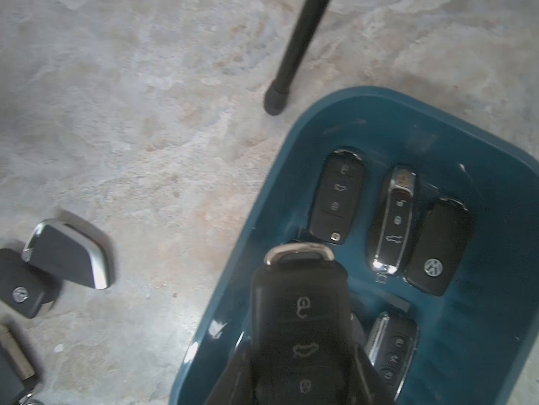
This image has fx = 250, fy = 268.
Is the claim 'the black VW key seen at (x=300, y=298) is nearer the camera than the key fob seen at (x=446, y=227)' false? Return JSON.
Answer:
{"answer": "no"}
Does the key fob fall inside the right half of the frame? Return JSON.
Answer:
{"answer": "yes"}
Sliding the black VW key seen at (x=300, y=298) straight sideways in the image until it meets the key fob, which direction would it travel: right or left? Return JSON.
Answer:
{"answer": "right"}
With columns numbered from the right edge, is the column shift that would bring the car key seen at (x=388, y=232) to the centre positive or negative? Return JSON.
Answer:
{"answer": "positive"}
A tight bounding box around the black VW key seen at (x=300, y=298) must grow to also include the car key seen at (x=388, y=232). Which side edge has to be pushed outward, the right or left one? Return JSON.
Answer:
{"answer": "right"}
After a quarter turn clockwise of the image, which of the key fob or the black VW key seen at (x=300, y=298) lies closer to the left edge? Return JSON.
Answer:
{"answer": "the black VW key"}
